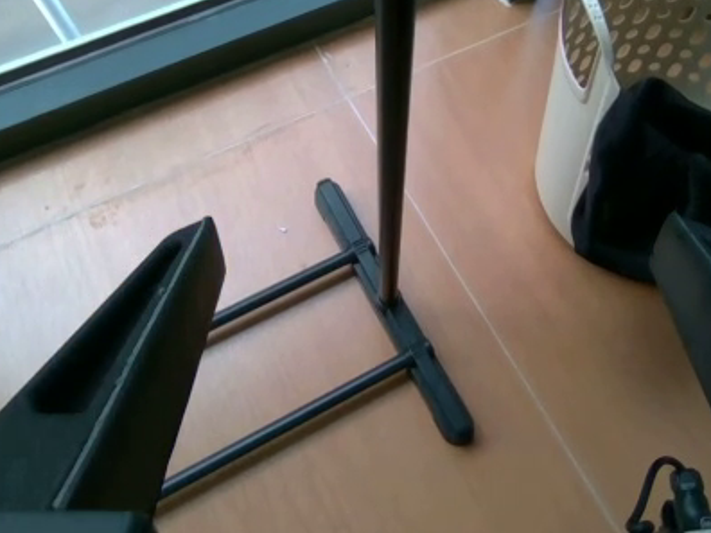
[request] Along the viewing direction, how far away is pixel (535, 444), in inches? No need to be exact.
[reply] 28 inches
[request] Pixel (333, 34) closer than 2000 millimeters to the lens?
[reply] Yes
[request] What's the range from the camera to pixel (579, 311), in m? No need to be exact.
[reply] 0.78 meters
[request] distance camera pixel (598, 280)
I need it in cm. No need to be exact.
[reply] 79 centimeters
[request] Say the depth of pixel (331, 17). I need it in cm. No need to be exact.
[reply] 101 centimeters
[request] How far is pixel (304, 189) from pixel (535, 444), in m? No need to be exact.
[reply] 0.49 meters
